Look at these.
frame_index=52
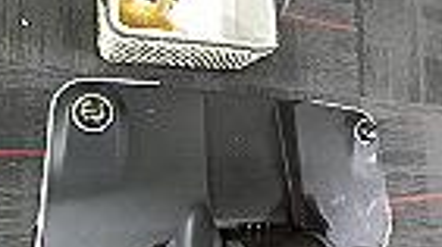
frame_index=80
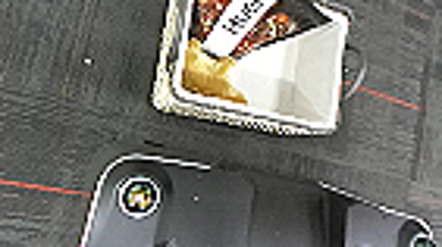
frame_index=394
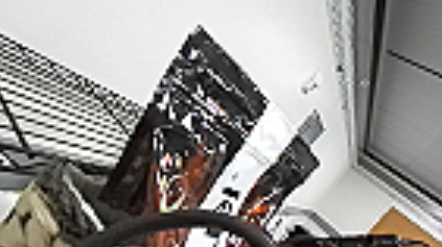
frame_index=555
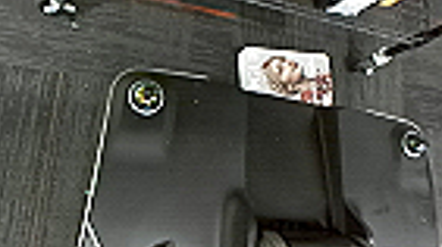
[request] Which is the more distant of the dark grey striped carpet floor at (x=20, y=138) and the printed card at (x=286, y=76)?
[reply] printed card
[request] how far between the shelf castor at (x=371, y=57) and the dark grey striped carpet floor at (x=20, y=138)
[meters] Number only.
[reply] 0.975
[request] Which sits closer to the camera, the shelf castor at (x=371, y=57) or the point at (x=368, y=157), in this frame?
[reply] point at (x=368, y=157)
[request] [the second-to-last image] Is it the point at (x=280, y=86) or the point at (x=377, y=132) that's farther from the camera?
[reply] point at (x=377, y=132)
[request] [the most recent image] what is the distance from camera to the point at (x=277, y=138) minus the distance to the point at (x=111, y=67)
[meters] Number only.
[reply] -0.161
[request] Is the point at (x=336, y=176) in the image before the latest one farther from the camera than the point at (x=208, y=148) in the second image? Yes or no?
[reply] yes
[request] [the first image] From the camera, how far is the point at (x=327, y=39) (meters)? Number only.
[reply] 0.992
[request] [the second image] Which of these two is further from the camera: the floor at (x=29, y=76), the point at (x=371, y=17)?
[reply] point at (x=371, y=17)
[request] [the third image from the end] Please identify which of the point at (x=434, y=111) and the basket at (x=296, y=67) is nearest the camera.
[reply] basket at (x=296, y=67)
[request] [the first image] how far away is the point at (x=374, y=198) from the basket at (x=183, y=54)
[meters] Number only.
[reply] 0.526
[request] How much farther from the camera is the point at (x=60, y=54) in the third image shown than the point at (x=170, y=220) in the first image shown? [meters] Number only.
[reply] 0.218
